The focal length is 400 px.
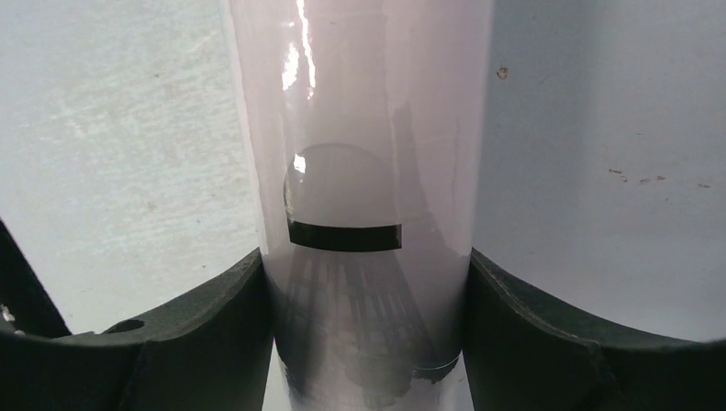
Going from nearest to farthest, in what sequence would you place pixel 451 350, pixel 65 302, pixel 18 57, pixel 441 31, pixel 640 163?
pixel 441 31 < pixel 451 350 < pixel 640 163 < pixel 18 57 < pixel 65 302

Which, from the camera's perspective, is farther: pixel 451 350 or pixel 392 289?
pixel 451 350

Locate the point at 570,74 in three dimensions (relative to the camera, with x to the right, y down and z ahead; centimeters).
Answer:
(7.3, -4.6, 13.6)

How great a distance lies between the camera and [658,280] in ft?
0.520

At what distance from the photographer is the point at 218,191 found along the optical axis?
6.95 inches

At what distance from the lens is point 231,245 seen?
0.612ft

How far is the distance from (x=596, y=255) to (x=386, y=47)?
0.136 meters

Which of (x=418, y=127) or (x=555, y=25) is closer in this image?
(x=418, y=127)

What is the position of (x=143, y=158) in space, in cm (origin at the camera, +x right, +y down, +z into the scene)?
(-9.7, -2.1, 17.6)

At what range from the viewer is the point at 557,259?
0.162 metres

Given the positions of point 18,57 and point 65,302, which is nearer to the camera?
point 18,57

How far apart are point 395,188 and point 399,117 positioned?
1.4 centimetres

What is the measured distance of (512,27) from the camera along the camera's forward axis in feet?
0.438

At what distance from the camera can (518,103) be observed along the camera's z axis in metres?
0.142

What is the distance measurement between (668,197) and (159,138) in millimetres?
207

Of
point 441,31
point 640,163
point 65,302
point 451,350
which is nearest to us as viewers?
point 441,31

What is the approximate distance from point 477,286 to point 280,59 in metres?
0.079

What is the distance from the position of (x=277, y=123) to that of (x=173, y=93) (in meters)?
0.105

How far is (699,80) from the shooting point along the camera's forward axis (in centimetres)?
13.0

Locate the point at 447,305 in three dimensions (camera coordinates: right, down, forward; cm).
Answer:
(2.3, 2.7, 10.5)

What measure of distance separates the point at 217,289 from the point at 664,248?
0.165m

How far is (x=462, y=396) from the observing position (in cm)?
19.9

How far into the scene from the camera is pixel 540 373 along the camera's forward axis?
0.235 ft
